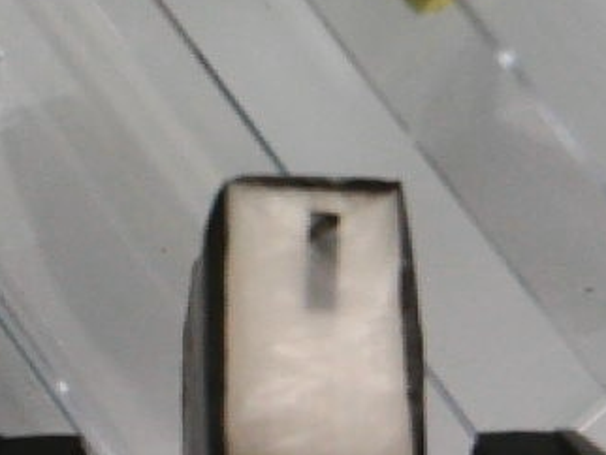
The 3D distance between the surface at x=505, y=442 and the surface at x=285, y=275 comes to 34 mm.
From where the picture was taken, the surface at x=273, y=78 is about 281 mm away.
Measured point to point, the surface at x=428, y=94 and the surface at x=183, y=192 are 122 mm apart.
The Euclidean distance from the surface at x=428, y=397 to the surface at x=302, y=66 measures 106 mm.
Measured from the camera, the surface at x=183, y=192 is 265 mm away.
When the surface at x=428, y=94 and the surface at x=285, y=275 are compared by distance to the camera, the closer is the surface at x=285, y=275.
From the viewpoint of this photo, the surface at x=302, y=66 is 283 mm away.
